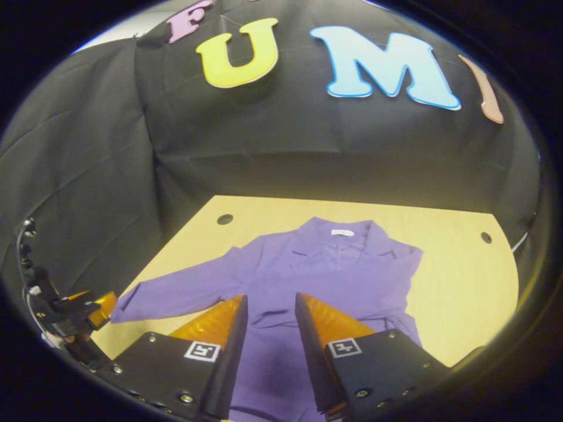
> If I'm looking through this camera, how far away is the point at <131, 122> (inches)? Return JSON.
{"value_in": 23.1}
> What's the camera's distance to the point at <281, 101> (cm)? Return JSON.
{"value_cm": 44.5}
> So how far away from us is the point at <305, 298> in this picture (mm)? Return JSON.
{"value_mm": 130}
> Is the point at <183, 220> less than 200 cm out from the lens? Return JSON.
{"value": true}
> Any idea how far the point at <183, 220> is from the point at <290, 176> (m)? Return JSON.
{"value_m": 0.778}
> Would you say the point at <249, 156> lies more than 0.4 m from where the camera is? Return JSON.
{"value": true}
